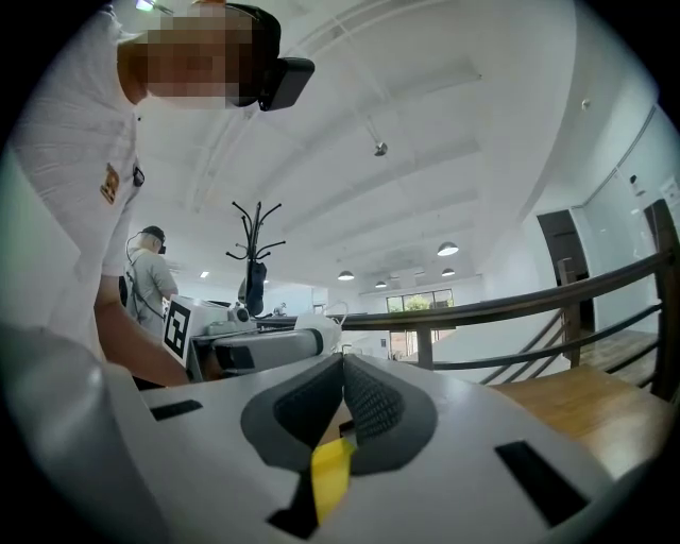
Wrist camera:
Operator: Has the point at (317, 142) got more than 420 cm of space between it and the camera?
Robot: no
